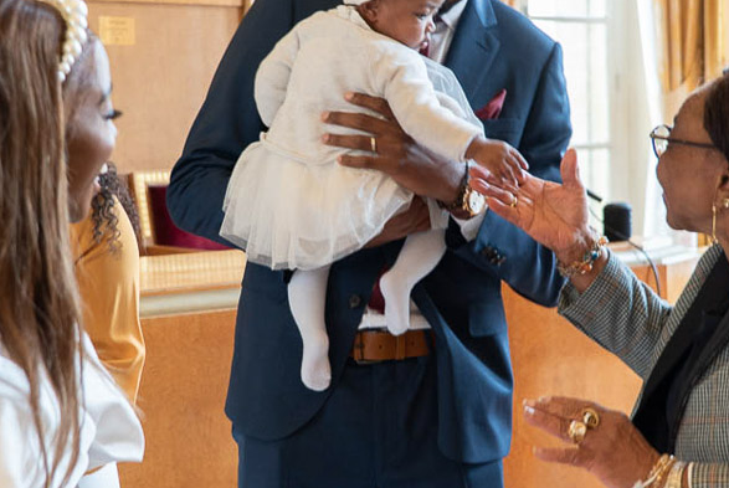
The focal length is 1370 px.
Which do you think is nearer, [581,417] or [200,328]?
[581,417]

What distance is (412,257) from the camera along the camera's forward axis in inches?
85.2

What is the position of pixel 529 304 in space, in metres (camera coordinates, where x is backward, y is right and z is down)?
(-3.59, 0.43, 0.16)

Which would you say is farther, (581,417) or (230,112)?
(230,112)

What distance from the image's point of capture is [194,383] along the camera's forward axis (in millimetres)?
2939

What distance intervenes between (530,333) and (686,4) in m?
5.64

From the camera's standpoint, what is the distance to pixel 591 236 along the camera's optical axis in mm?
2282

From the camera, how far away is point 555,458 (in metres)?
1.81

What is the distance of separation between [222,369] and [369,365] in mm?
871

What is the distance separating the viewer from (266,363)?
218cm

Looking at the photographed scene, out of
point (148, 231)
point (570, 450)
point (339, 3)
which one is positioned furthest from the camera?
point (148, 231)

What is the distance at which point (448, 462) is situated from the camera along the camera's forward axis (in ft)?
7.15

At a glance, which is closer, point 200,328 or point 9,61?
point 9,61

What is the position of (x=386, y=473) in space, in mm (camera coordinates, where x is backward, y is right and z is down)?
(-2151, 34, 356)

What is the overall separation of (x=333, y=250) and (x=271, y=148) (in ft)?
0.78

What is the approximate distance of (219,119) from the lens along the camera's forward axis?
7.66 ft

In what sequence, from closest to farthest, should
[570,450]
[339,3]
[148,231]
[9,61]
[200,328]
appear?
[9,61]
[570,450]
[339,3]
[200,328]
[148,231]

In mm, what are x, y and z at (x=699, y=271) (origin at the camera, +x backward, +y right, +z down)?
(-2145, 519, 42)

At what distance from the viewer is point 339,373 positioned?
7.05 feet

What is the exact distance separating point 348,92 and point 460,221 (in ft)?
0.89

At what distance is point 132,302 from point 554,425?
0.77 meters

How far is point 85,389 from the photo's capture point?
1.54m

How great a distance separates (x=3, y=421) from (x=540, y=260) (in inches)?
43.3
